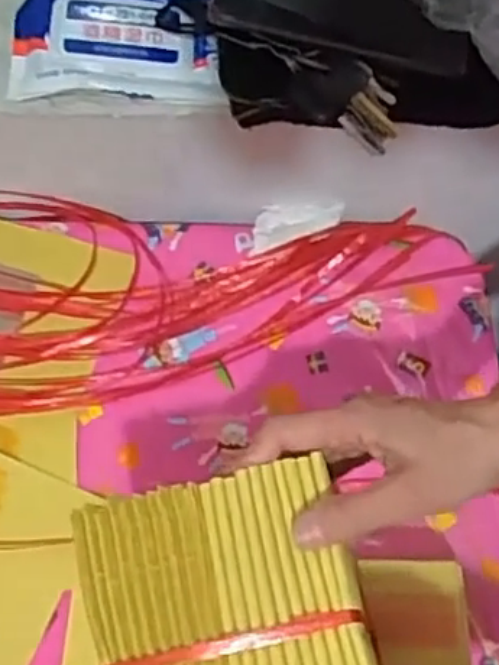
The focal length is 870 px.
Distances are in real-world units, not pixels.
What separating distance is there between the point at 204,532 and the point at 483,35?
1.139 feet

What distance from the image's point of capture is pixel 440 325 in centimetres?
65.6

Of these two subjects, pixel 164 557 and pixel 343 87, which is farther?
pixel 343 87

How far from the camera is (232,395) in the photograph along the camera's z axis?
2.118ft

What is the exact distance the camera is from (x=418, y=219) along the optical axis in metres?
0.692

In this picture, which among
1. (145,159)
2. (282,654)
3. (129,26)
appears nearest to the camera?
(282,654)

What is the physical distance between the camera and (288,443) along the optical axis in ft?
1.493

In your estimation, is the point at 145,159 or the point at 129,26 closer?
the point at 129,26

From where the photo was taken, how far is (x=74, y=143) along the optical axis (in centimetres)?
63.0

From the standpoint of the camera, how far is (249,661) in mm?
416

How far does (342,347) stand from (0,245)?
0.286 m

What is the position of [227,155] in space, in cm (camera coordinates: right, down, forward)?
(-1.6, -13.0, 63.0)

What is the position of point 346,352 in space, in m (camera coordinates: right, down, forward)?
(0.072, 0.013, 0.655)

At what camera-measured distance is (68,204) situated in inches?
27.95

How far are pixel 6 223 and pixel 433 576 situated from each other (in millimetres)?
425

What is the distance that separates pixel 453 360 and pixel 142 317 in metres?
0.233

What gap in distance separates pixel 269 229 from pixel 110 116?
16.0 centimetres

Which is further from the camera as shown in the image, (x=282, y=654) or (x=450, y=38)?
(x=450, y=38)

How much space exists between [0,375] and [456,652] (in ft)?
1.193

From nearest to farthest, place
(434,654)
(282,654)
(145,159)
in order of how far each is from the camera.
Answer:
(282,654) < (434,654) < (145,159)

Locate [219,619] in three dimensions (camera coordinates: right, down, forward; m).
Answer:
(-0.015, 0.135, 0.429)

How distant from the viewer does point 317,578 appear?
43.2 centimetres

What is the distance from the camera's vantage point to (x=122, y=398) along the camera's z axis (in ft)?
2.123
